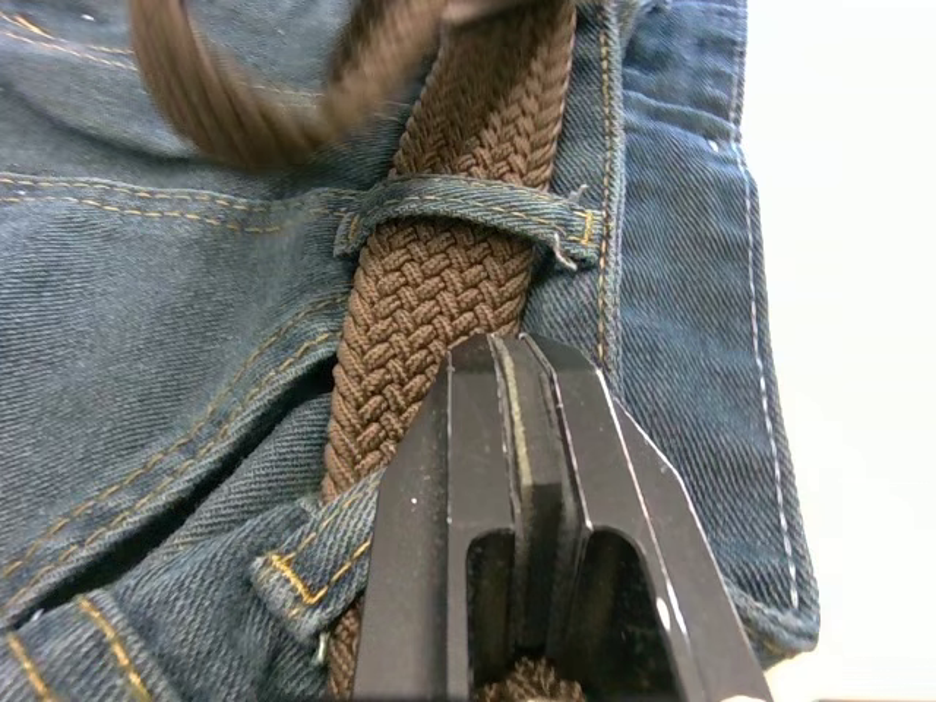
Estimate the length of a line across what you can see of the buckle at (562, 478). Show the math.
True span ≈ 4.0 cm
Edges: (562, 674), (563, 345)
Span in the image = sqrt((563 - 562)^2 + (674 - 345)^2) = 329 px
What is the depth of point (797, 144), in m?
0.134
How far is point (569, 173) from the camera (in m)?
0.113
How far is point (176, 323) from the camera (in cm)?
10.9
